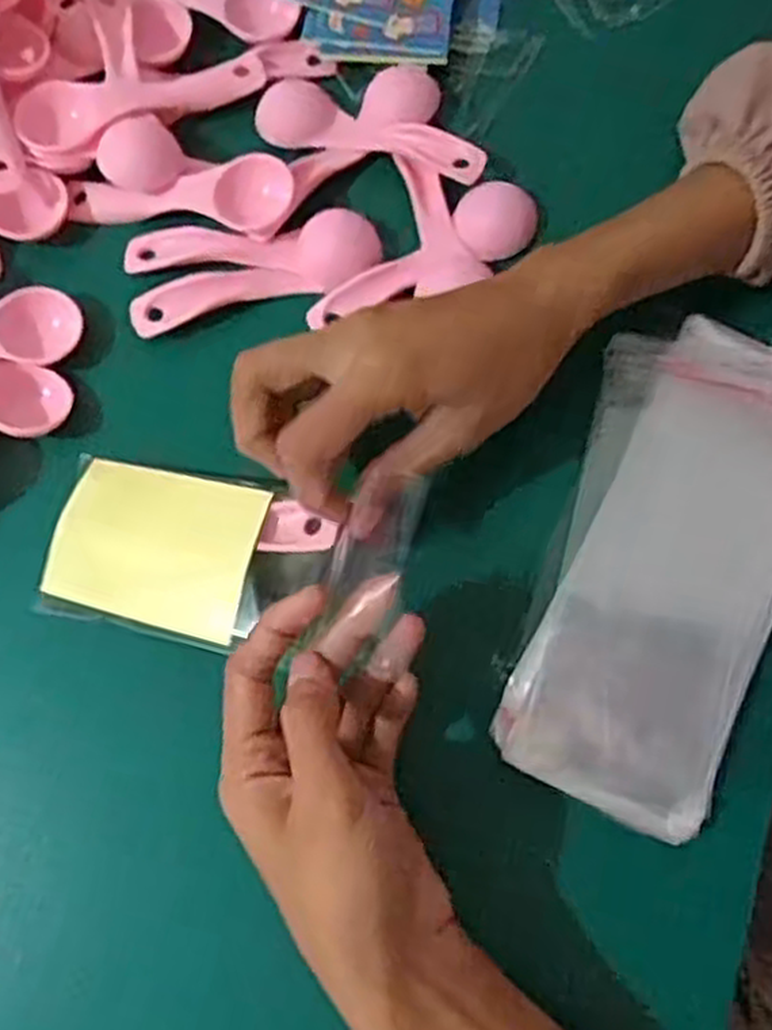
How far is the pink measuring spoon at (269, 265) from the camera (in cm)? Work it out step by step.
Opposite edges: (130, 303), (380, 238)
Physical size parallel to the image plane ≈ 11.5 cm
Size in pixels = sqrt((380 - 130)^2 + (303 - 238)^2) = 258 px
Focal length ≈ 890 px
Depth = focal length * physical size / size in pixels = 890 * 11.5 / 258 = 39.7 cm
